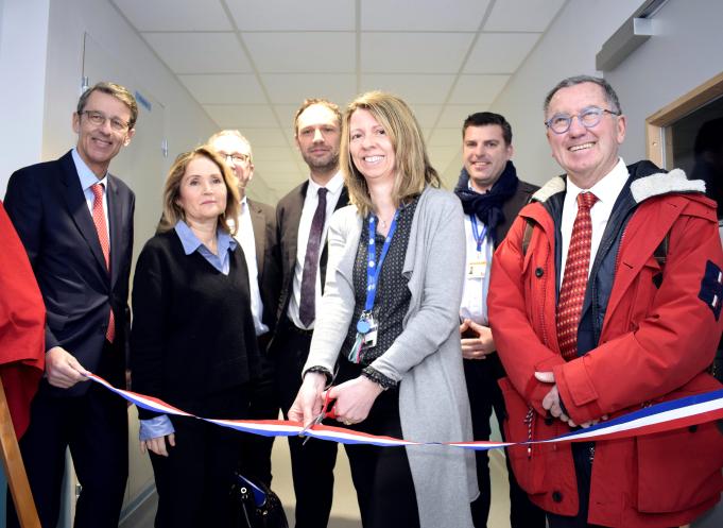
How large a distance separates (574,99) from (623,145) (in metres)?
1.52

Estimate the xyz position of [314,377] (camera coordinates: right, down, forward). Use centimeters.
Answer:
(-13, 31, 144)

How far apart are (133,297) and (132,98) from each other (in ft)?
3.15

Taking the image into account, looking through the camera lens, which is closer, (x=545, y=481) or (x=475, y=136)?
(x=545, y=481)

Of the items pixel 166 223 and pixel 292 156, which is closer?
pixel 166 223

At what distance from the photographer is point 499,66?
4449 millimetres

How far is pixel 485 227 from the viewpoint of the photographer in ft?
7.57

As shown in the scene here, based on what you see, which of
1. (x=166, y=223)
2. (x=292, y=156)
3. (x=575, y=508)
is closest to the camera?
(x=575, y=508)

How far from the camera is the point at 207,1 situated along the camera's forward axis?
11.3 feet

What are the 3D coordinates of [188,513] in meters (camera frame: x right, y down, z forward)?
(-0.60, 0.86, 1.82)

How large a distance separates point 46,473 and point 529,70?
414 cm

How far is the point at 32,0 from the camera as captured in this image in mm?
2652

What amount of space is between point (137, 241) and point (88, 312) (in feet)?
5.97

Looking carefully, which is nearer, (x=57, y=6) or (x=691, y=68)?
(x=691, y=68)

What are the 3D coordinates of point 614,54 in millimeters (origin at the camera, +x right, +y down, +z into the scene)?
(1346, -1114, 2807)

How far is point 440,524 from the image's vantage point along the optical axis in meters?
1.29

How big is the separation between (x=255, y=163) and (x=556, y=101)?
21.5ft

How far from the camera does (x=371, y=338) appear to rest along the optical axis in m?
1.44

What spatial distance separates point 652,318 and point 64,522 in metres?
2.79

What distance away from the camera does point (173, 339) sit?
6.26 feet

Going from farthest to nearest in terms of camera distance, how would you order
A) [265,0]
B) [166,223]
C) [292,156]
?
[292,156], [265,0], [166,223]

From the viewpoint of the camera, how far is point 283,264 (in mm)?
2367

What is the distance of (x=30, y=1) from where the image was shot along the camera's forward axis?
265 centimetres
